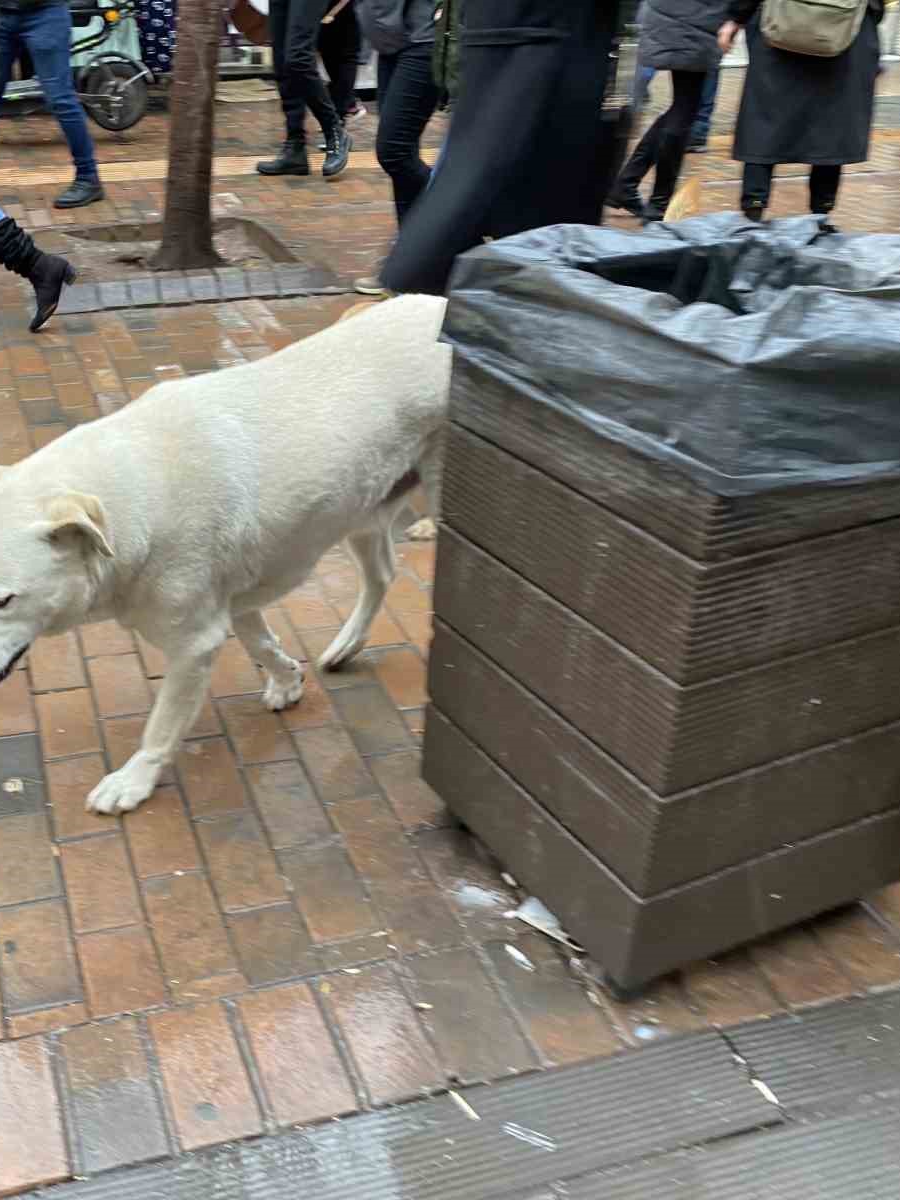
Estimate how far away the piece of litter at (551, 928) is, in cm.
271.3
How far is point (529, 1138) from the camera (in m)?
2.229
